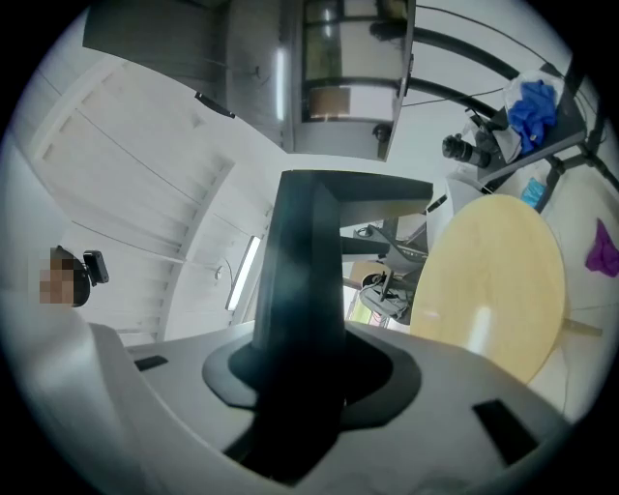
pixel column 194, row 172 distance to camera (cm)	124.8
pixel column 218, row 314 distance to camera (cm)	209.0
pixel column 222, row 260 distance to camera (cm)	200.7
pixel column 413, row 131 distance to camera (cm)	62.4
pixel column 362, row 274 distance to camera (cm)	223.4
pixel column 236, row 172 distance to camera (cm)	169.1
